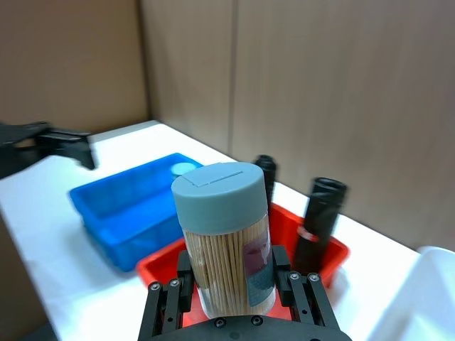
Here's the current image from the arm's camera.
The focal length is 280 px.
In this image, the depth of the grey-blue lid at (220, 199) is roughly 11.8 cm.
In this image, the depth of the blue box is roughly 55.2 cm.
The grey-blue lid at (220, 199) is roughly 4.1 cm across.
